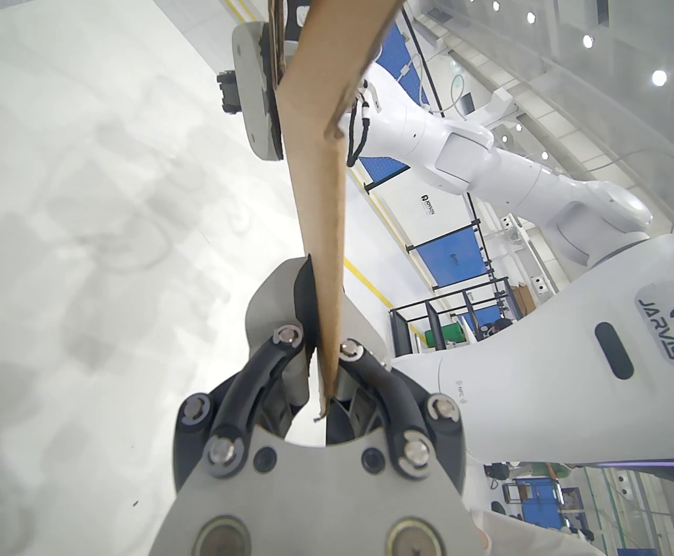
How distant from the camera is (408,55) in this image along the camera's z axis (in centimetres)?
231.0

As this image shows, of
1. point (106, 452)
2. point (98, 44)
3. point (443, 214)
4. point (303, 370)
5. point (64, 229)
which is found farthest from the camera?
point (443, 214)

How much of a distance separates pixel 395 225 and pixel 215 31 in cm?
295.7

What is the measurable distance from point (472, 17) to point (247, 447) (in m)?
7.105

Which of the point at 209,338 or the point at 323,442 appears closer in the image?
the point at 209,338

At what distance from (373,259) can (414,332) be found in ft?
3.255

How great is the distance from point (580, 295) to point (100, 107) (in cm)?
64.7

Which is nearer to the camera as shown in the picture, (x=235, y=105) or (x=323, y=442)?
(x=235, y=105)

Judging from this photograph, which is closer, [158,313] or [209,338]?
[158,313]

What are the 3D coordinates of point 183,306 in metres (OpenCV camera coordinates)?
(-0.155, 0.027, 0.278)

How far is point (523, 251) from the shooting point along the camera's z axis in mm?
4114

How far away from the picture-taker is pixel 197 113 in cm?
39.1

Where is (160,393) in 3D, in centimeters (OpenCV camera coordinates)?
(-15.2, 10.4, 23.0)

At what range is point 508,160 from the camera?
396 millimetres

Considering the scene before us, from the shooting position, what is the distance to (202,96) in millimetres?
414

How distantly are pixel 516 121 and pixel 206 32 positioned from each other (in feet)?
16.949

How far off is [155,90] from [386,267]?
9.346ft

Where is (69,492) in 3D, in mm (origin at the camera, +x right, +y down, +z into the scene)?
(-177, 147, 153)

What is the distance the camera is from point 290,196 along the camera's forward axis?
1.873 feet

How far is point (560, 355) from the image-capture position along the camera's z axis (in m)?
0.326

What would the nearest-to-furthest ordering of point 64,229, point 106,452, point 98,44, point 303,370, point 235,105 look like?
point 303,370
point 235,105
point 106,452
point 64,229
point 98,44

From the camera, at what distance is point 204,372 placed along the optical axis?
0.274 metres

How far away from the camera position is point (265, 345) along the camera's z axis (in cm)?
8.9
